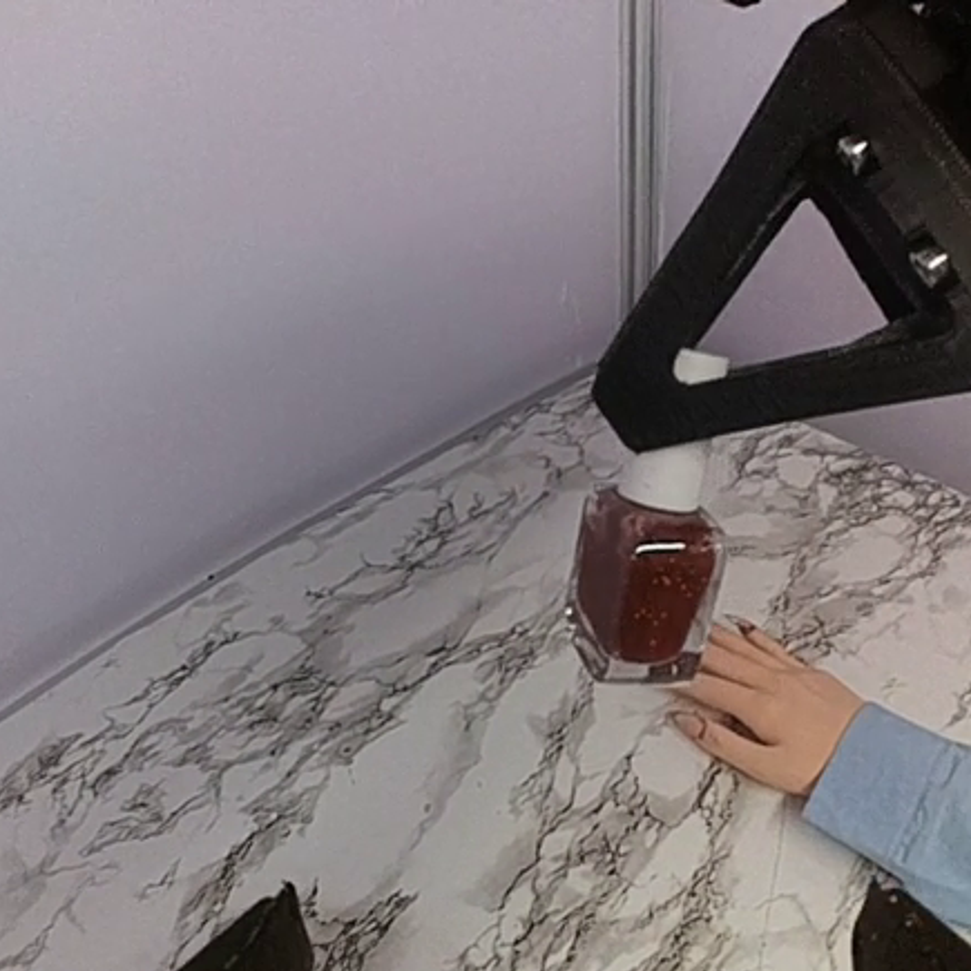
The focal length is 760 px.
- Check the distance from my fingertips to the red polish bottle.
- 2.5in
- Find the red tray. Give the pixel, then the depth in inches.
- can't see any red tray
